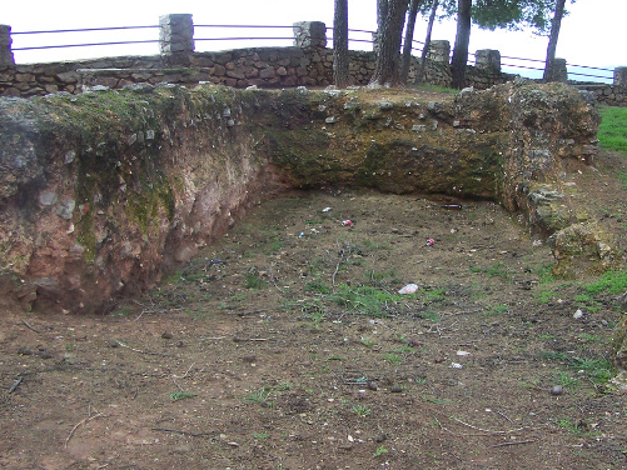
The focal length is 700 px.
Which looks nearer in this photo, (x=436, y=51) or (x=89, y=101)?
(x=89, y=101)

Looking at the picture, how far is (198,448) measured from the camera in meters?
3.54

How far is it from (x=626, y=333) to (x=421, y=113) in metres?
5.01

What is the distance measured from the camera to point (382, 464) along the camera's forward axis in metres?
3.49

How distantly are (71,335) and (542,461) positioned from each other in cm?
294

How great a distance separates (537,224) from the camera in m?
7.02

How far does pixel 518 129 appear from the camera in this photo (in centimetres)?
811

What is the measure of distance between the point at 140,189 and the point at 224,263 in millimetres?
1205

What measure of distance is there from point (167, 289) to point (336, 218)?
8.61ft

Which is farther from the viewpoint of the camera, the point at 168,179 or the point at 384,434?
the point at 168,179

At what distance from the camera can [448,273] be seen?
664 cm

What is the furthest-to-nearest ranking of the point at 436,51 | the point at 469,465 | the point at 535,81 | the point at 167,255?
the point at 436,51 > the point at 535,81 > the point at 167,255 > the point at 469,465

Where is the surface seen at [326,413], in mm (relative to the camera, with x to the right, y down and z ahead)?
(74, 989, 3948)

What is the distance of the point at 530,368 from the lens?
4.55 metres

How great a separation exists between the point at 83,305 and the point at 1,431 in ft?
5.92

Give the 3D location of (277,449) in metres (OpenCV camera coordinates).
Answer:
(-0.18, 1.07, 3.57)

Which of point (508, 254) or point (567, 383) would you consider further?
point (508, 254)

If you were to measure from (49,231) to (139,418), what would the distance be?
1.82m

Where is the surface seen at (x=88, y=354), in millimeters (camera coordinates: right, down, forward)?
(-1364, 721, 4381)

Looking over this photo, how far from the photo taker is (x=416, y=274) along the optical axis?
21.8ft

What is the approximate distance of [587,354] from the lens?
4613 millimetres

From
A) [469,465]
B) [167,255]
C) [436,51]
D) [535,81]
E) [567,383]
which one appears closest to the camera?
[469,465]

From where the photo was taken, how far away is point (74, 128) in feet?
17.1
